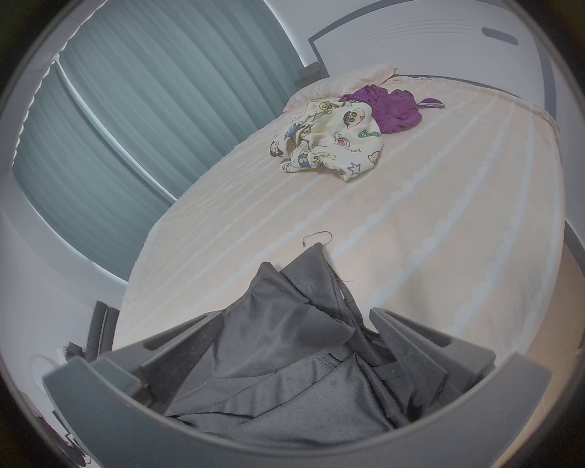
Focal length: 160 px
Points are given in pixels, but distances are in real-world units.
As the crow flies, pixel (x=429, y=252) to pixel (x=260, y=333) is 21.7 centimetres.
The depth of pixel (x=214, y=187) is 65.6 centimetres.
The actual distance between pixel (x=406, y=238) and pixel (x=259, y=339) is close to 21.3 centimetres.
